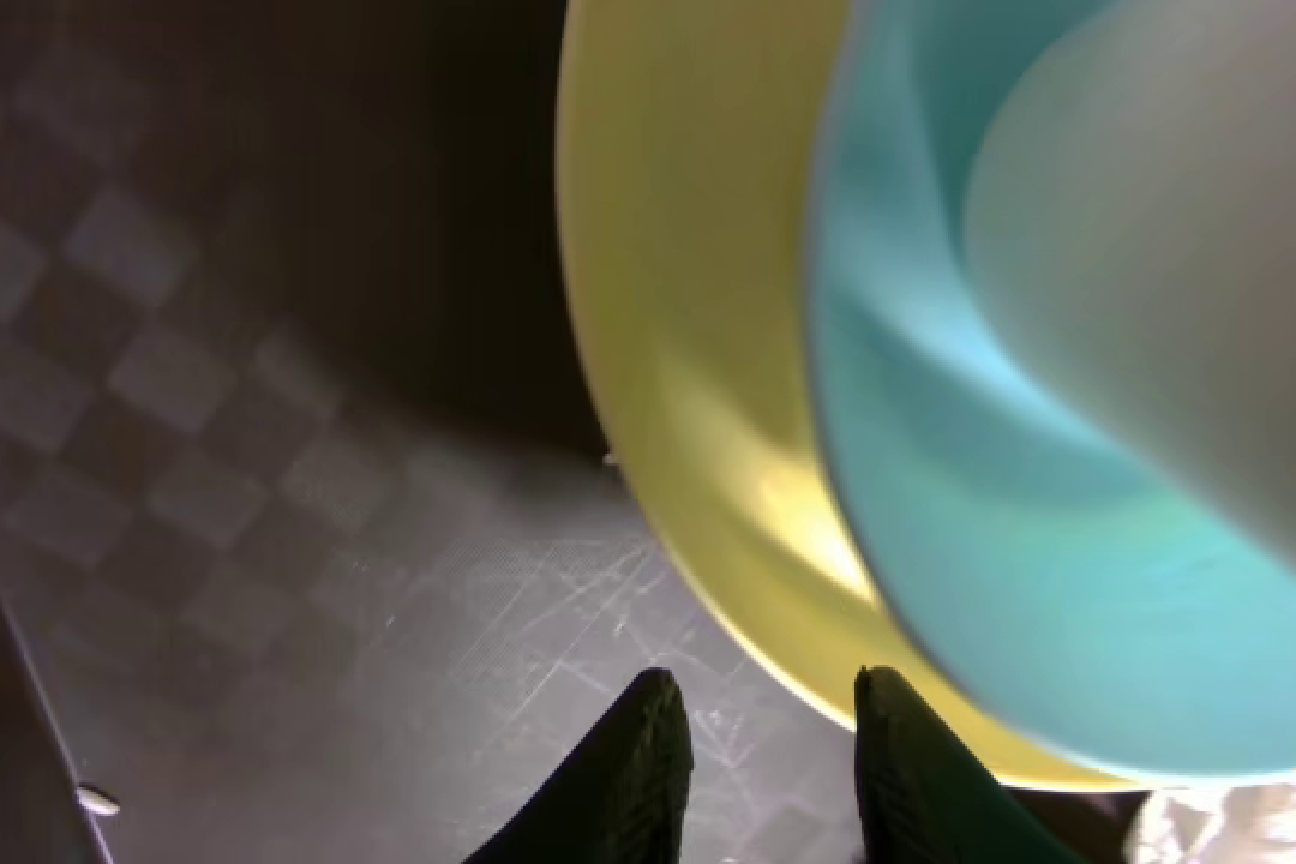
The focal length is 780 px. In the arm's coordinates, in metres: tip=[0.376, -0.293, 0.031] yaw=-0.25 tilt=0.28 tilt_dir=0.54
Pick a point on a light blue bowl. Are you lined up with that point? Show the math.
Light blue bowl: pixel (1124, 627)
Going straight down, the gripper lands at: (737, 663)
Offset right in the image ≈ 0.051 m
Offset up in the image ≈ 0.005 m
Image right, in the arm's axes = (cos(yaw), sin(yaw)) = (cos(-0.25), sin(-0.25)) = (0.969, -0.247)
Image up, in the arm's axes = (-sin(yaw), cos(yaw)) = (0.247, 0.969)
Move = offset right * image right + offset up * image up = 0.051 * (0.969, -0.247) + 0.005 * (0.247, 0.969) = (0.051, -0.008) m
New position = tip + move = (0.376, -0.293) + (0.051, -0.008) = (0.427, -0.301) m
Distance to move = sqrt(0.051^2 + (-0.008)^2) = 0.052 m
Lined up (within 0.02 m)? 0.052 >= 0.02, so no
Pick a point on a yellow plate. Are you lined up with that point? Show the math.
Yellow plate: pixel (692, 73)
Going straight down, the gripper lands at: (737, 663)
Offset right in the image ≈ -0.005 m
Offset up in the image ≈ 0.075 m
Image right, in the arm's axes = (cos(yaw), sin(yaw)) = (cos(-0.25), sin(-0.25)) = (0.969, -0.247)
Image up, in the arm's axes = (-sin(yaw), cos(yaw)) = (0.247, 0.969)
Move = offset right * image right + offset up * image up = -0.005 * (0.969, -0.247) + 0.075 * (0.247, 0.969) = (0.014, 0.074) m
New position = tip + move = (0.376, -0.293) + (0.014, 0.074) = (0.390, -0.219) m
Distance to move = sqrt(0.014^2 + 0.074^2) = 0.075 m
Lined up (within 0.02 m)? 0.075 >= 0.02, so no
